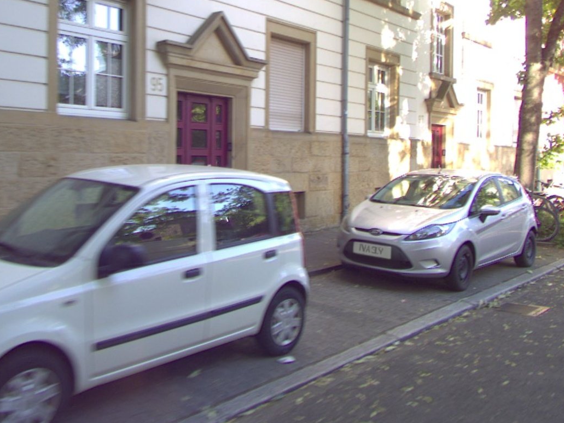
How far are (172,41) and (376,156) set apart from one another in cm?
647

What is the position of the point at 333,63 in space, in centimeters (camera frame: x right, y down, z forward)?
(105, -295, 1142)

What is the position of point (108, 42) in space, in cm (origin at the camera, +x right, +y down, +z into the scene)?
(-247, -232, 738)

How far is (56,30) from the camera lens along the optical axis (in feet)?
21.3

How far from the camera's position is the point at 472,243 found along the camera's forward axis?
7.62 metres

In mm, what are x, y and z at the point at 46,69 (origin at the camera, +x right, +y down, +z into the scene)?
(-2969, -1720, 6407)

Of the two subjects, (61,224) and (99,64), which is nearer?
(61,224)

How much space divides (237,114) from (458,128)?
9233mm

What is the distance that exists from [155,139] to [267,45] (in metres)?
3.16

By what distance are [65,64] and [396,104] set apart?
8656mm

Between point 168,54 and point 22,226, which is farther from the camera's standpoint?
point 168,54

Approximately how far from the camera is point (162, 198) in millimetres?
3658

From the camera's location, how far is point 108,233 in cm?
459

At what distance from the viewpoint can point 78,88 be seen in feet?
24.1

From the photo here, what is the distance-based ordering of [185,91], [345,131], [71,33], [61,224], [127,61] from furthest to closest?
1. [345,131]
2. [185,91]
3. [127,61]
4. [71,33]
5. [61,224]

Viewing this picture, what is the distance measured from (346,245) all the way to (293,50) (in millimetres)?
4783

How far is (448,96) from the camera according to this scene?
15700 mm

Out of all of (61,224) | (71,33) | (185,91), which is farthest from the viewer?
(185,91)

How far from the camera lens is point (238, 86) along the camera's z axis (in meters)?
9.22

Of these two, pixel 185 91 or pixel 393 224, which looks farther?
pixel 185 91

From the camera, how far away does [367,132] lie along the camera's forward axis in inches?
496

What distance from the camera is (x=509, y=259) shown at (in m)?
9.69

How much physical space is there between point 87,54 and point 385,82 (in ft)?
27.3
